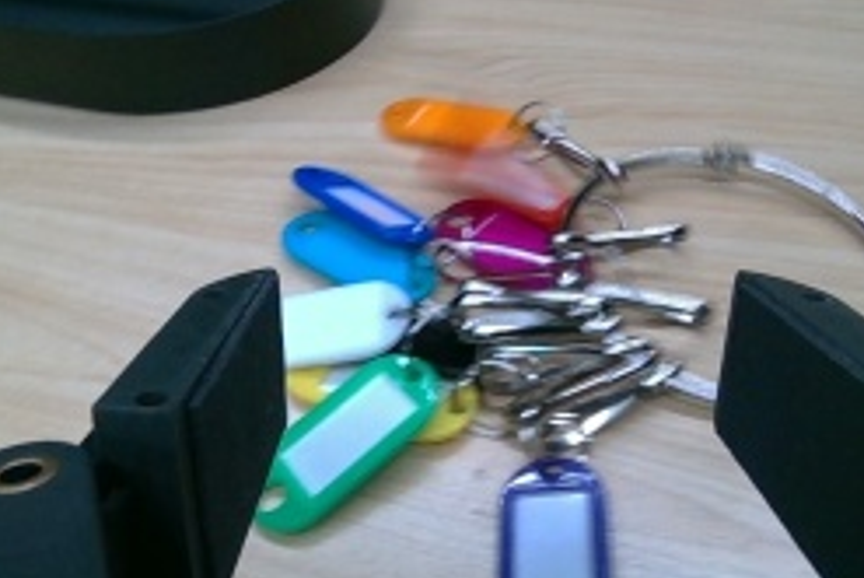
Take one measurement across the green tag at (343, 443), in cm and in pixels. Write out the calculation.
Physical size ≈ 1.9 cm
Opposite edges: (314, 410), (372, 476)
Size in pixels = √((372 − 314)² + (476 − 410)²) = 88 px
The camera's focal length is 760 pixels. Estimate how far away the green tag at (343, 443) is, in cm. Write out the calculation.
Distance from the camera = focal length × physical size / size in pixels = 760 × 1.9 / 88 = 16.4 cm
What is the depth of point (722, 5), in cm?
29.1
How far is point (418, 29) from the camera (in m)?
0.287
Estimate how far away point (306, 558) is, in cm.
15.0
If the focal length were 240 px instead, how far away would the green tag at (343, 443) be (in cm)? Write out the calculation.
Distance from the camera = focal length × physical size / size in pixels = 240 × 1.9 / 88 = 5.2 cm
